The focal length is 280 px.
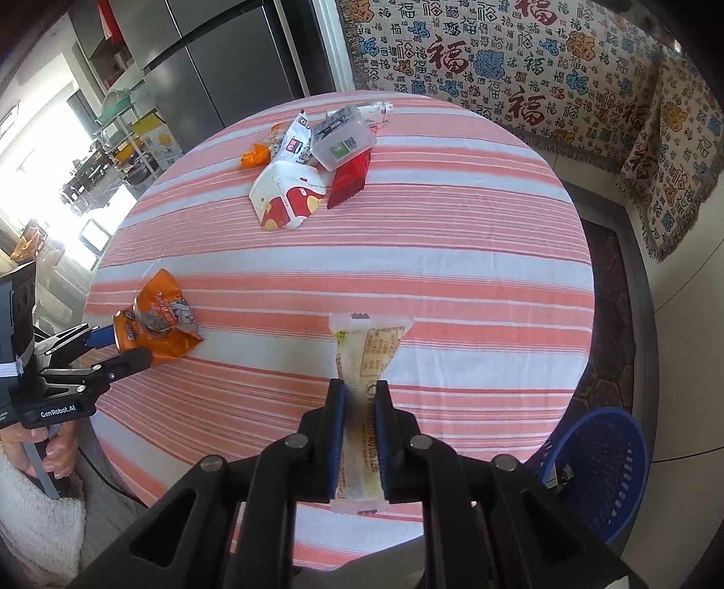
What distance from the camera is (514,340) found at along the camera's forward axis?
161mm

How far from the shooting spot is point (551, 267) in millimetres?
180

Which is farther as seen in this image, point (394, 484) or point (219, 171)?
point (219, 171)

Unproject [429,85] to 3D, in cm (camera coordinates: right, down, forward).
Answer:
(21.2, -67.7, 60.4)

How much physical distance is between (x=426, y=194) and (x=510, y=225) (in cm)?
8.1

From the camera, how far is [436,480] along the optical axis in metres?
0.06

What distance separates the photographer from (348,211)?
0.773 ft

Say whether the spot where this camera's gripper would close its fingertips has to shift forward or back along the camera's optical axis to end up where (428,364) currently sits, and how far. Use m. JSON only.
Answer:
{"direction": "forward", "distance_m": 0.036}

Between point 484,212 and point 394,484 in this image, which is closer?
point 394,484

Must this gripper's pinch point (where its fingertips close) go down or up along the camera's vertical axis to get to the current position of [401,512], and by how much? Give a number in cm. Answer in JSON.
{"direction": "down", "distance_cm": 7.2}

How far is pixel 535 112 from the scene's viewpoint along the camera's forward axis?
52.6 centimetres

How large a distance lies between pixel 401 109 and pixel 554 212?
27.2 centimetres

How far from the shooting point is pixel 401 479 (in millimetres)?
68

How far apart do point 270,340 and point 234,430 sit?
69 mm

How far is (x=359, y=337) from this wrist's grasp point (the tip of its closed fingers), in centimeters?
2.6

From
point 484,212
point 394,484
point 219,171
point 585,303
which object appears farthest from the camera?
point 219,171

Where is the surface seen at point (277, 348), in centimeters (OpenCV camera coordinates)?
(-5.5, 2.4, 18.6)

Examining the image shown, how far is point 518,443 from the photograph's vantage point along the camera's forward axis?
0.13 metres

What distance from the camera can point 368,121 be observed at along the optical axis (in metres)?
0.28

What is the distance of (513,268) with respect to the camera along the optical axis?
185 millimetres

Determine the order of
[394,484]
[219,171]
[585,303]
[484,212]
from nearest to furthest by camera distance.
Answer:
[394,484], [585,303], [484,212], [219,171]

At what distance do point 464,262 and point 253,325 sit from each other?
6.44 inches

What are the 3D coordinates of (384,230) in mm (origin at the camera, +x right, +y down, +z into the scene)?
(22, -67, 218)

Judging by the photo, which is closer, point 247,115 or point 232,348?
point 232,348

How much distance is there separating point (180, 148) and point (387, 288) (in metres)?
1.66

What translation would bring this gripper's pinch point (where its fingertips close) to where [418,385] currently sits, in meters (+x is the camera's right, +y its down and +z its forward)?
(0.035, 0.006, 0.030)

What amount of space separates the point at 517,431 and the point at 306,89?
1.01 metres
